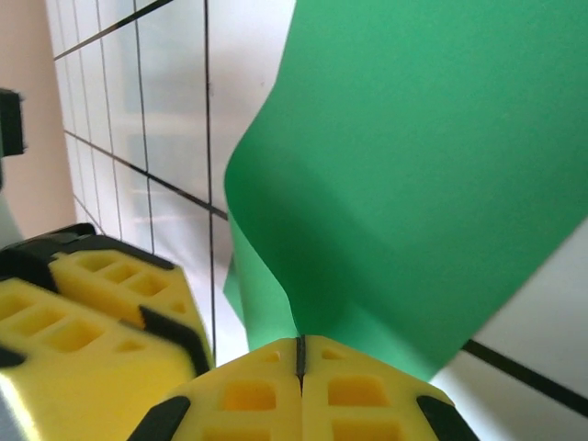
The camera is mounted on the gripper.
Q1. depth of the point at (525, 68)
In cm, please.
A1. 6.6

Q2. depth of the point at (166, 349)
In cm, please.
A2. 9.1

Q3. depth of the point at (295, 143)
In cm, please.
A3. 12.1

